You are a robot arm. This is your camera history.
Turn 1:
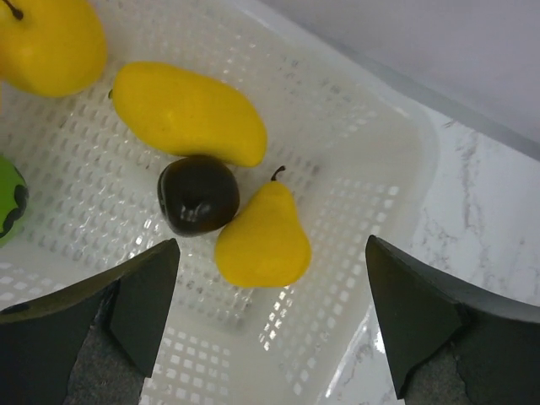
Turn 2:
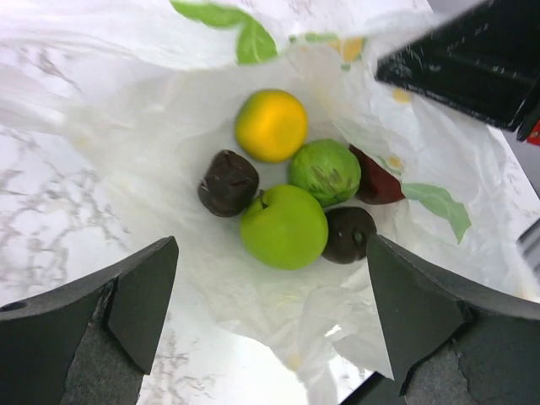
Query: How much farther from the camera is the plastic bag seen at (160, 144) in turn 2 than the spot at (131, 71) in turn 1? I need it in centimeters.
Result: 10.5 cm
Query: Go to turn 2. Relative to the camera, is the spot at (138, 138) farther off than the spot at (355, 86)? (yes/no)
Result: yes
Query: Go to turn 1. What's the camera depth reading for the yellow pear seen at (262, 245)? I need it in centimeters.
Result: 24.4 cm
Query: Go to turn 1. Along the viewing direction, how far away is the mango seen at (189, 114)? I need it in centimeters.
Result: 23.4 cm
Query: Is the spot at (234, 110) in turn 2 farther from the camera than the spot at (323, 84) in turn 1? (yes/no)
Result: yes
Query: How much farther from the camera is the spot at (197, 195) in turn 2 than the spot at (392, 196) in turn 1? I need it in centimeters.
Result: 9.3 cm
